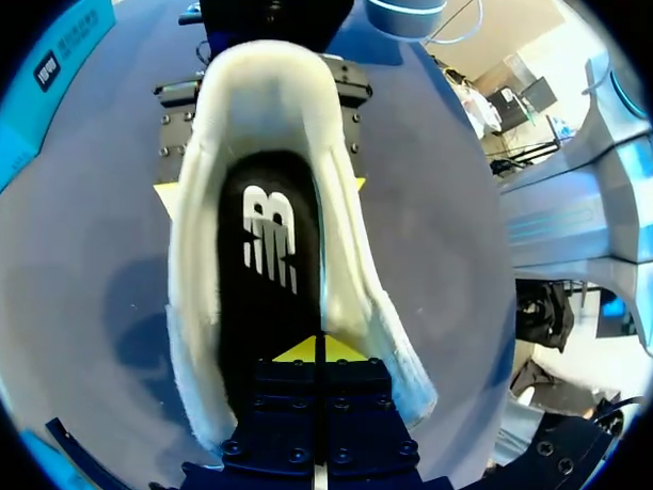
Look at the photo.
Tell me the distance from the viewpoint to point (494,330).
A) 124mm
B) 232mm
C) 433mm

B

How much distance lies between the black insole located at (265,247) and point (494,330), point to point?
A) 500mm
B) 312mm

B

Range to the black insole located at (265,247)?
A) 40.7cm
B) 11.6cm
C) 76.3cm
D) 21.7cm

B

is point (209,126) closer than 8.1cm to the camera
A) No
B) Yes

B

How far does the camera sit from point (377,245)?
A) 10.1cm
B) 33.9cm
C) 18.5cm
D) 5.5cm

C

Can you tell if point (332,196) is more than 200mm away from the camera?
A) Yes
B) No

B

